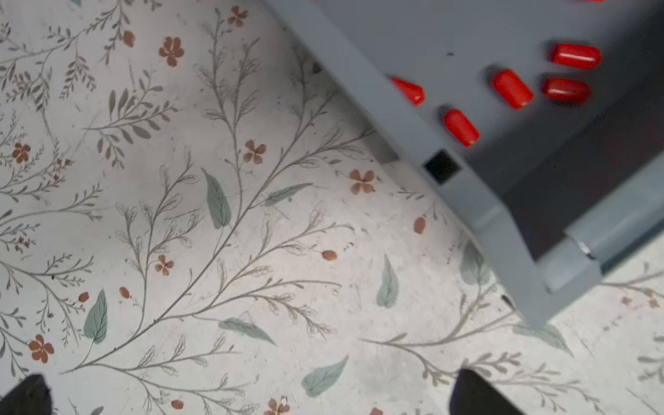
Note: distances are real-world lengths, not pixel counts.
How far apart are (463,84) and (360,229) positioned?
0.087 m

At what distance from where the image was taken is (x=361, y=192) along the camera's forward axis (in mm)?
230

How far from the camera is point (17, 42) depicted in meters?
0.232

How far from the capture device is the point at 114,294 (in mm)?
243

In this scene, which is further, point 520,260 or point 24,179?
point 24,179

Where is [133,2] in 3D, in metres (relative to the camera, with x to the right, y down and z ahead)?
(-0.125, -0.122, 0.226)

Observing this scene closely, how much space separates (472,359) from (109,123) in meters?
0.242

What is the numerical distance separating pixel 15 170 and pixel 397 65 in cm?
25.7

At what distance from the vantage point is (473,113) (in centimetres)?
22.0

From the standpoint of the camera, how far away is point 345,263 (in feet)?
0.765

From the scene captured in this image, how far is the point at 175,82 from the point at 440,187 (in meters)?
0.182

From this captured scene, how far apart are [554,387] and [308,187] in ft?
0.487

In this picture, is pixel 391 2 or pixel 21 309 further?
pixel 21 309

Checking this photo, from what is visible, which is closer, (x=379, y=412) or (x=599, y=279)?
(x=599, y=279)

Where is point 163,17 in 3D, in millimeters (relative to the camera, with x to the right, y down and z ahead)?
(-104, -110, 226)

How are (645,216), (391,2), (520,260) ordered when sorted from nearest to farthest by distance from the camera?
(520,260), (645,216), (391,2)

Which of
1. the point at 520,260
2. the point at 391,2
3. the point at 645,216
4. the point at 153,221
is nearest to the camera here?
the point at 520,260

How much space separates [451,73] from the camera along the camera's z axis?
0.218 m

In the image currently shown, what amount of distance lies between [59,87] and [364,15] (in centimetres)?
20.0

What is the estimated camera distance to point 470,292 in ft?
0.758

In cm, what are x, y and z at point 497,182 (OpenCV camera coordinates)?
(7.8, -1.3, 22.1)

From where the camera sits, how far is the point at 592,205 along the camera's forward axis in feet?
0.555

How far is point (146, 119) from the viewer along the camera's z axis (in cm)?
23.2
